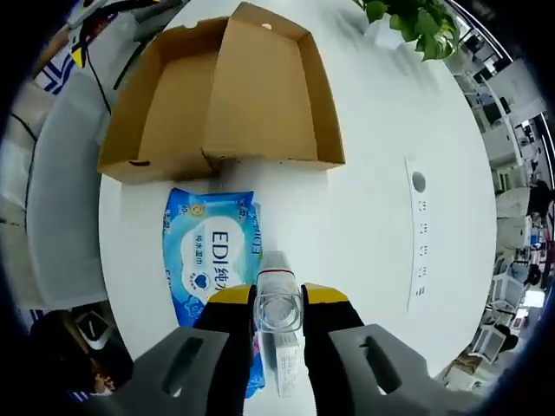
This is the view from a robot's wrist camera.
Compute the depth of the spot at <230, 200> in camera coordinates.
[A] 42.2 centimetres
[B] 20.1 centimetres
[B] 20.1 centimetres
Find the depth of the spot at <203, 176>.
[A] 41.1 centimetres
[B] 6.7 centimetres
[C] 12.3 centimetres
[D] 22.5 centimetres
[D] 22.5 centimetres
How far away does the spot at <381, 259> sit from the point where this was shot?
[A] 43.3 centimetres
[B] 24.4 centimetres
[B] 24.4 centimetres
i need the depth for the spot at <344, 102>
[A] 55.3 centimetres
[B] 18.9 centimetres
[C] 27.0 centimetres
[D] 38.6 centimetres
[C] 27.0 centimetres
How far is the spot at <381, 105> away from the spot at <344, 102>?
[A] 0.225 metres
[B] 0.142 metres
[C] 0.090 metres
[C] 0.090 metres
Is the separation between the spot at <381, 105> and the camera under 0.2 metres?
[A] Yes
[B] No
[B] No
